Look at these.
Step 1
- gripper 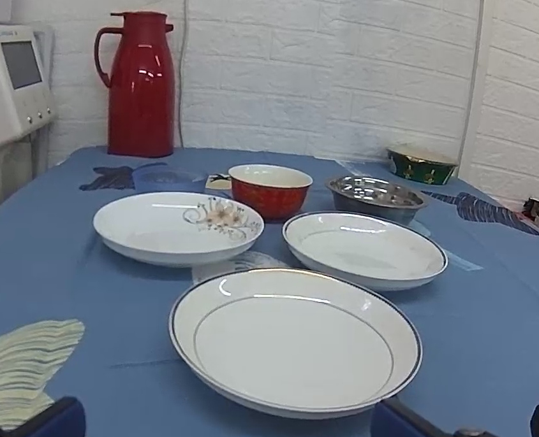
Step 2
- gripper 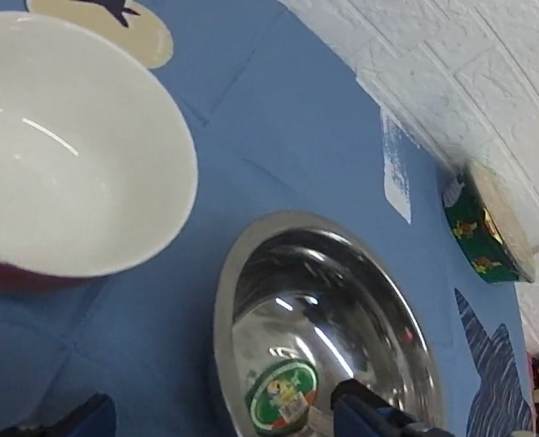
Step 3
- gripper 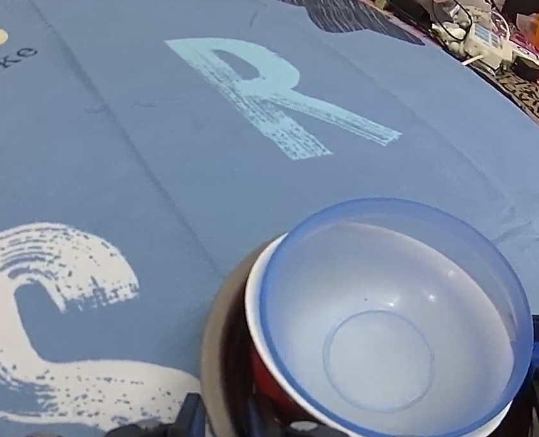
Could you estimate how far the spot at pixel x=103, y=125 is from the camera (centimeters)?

about 31.3 cm

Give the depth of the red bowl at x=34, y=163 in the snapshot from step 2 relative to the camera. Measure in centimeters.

about 17.4 cm

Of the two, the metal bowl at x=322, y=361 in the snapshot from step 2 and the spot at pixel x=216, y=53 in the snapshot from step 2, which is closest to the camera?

the metal bowl at x=322, y=361 in the snapshot from step 2

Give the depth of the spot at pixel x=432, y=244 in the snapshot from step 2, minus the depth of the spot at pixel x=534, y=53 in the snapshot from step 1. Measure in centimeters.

-60.0 cm

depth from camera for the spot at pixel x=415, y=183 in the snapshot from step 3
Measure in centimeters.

about 33.7 cm

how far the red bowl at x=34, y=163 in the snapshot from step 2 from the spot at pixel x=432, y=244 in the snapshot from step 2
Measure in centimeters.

about 36.7 cm

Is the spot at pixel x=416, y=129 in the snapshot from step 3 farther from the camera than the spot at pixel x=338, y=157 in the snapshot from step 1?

no

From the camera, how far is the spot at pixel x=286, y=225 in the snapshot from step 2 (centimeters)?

about 20.4 cm

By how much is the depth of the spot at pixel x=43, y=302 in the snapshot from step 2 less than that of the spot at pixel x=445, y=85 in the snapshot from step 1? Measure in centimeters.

89.4 cm

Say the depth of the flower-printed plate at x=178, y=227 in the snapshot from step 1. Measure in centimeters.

about 54.7 cm

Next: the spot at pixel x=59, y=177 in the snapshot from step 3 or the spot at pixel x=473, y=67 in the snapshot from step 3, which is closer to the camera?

the spot at pixel x=59, y=177 in the snapshot from step 3

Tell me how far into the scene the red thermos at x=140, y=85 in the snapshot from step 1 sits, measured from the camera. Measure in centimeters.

about 87.9 cm

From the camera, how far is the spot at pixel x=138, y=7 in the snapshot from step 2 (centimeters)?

about 31.0 cm

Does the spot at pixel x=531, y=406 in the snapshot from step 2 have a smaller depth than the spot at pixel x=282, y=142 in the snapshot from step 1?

yes

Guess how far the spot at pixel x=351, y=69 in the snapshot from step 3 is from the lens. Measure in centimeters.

about 45.7 cm

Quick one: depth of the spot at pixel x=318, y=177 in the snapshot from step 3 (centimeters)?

about 31.4 cm

